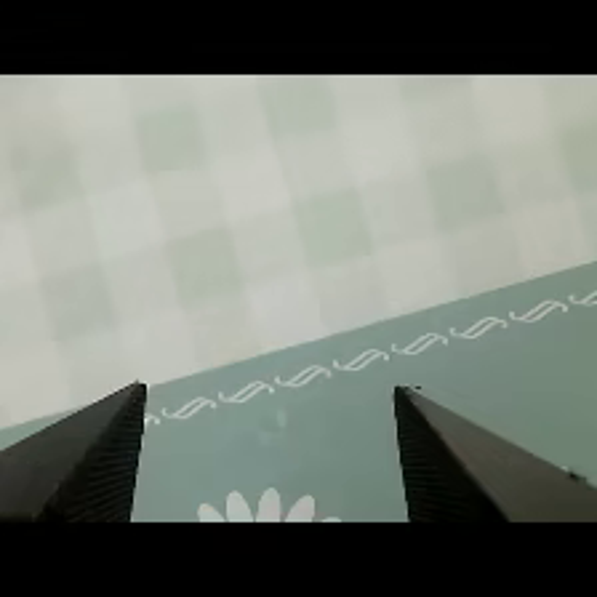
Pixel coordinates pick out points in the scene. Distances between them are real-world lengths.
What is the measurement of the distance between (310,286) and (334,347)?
0.126 ft

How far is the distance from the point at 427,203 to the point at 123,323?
0.625 feet

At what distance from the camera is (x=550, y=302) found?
365mm

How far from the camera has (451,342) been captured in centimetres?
36.8

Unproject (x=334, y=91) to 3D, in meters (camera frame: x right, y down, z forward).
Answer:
(0.032, -0.125, 0.369)

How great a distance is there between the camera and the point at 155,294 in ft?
1.240

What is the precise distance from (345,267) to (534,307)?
0.361 feet

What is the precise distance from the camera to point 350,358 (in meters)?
0.372

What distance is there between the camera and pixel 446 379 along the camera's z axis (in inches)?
14.51

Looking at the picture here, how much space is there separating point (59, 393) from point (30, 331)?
1.60 inches

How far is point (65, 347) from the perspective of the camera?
38.1 cm

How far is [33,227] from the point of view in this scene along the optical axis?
1.253 ft

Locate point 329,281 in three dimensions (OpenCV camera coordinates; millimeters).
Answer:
(30, -16, 372)

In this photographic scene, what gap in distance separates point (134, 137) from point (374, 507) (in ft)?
0.846

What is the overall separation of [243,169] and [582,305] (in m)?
0.209

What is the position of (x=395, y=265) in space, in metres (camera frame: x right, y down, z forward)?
(0.068, -0.025, 0.370)

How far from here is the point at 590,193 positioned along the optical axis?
1.189 ft

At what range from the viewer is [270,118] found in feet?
1.220
